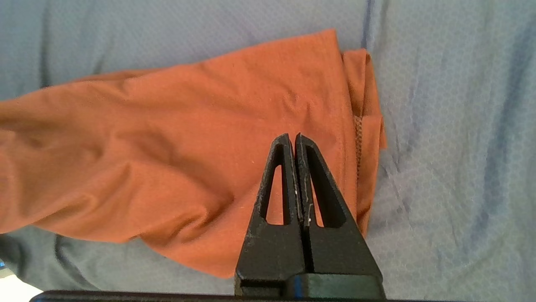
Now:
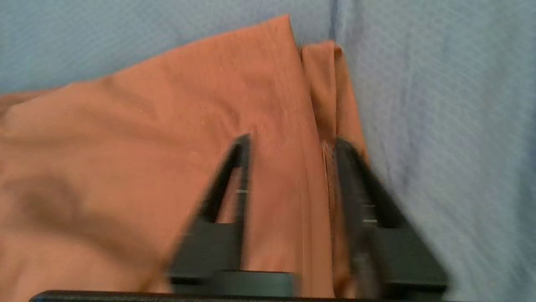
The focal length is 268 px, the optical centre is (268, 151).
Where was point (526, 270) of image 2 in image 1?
[486, 213]
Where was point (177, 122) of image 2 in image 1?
[251, 97]
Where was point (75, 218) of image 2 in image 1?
[171, 160]
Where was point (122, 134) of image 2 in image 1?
[209, 104]
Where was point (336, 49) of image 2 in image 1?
[366, 55]
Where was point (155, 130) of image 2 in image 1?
[234, 102]
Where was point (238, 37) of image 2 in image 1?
[299, 42]
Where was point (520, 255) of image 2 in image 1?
[484, 203]
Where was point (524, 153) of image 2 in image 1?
[492, 135]
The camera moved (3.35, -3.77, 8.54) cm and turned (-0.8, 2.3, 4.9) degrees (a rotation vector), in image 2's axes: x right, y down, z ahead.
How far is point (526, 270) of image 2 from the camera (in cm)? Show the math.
In image 1: (486, 213)
Lens distortion: too large to triangulate
Depth ≈ 16.3 cm
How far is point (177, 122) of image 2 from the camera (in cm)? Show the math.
In image 1: (251, 97)
Lens distortion: small
With the camera's turn undone = (251, 97) rotated by (0.8, -2.3, -4.9) degrees = (235, 95)
Parallax in x = 235 - 177 = 58 px
Pixels from centre = 235 - 268 = -33 px
Depth = (focal length * move right - pixels from centre * move ahead) / parallax = (268 * 3.35 - (-33) * 8.54) / 58 = (897.8 - (-281.82)) / 58 = 1179.62 / 58 = 20.3 cm
